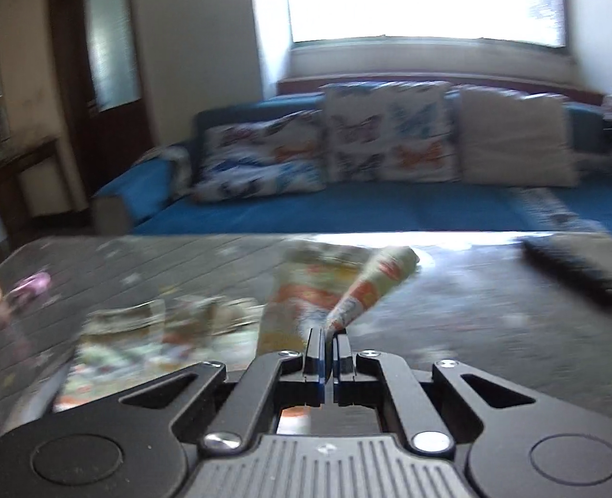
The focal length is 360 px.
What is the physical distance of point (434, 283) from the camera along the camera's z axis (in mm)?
373

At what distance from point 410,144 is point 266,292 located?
1335 millimetres

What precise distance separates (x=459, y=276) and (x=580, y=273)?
0.508ft

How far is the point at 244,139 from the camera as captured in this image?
1703 mm

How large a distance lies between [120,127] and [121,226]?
52.79 inches

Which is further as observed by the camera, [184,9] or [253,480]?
[184,9]

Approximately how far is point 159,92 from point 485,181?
73.53 inches

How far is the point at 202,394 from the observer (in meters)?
0.07

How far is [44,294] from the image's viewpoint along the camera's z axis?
17.61 inches

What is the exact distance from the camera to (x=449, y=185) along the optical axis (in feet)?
4.84

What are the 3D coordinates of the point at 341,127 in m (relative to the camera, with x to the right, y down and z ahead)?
(0.163, -0.562, 1.588)

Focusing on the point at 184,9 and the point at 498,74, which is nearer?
the point at 184,9

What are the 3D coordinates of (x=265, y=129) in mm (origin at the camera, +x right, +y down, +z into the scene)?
(-204, -586, 1681)

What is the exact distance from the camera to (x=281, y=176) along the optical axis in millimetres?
1557

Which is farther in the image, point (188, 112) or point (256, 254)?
point (188, 112)

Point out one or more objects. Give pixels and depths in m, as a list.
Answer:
- sofa (374, 207): 1.343 m

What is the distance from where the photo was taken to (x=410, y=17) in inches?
80.53

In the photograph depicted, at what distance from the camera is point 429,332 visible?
1.022 feet
